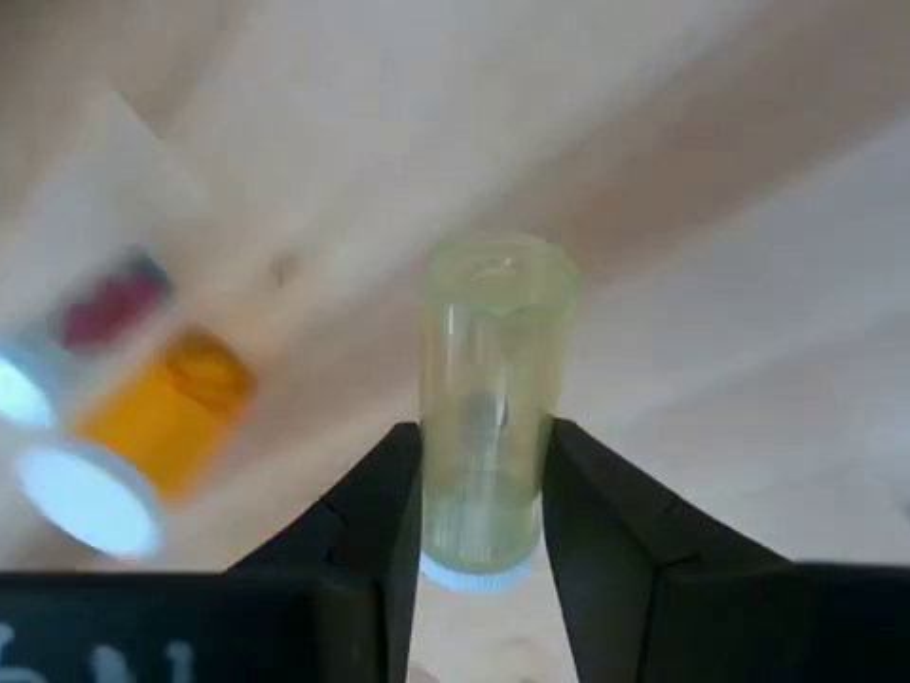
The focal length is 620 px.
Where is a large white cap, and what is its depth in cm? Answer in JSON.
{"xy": [88, 490], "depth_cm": 17.6}
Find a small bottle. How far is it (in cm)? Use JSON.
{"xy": [505, 276], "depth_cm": 10.6}
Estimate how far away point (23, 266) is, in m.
0.236
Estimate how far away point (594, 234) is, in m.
0.159
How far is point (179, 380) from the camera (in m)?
0.210
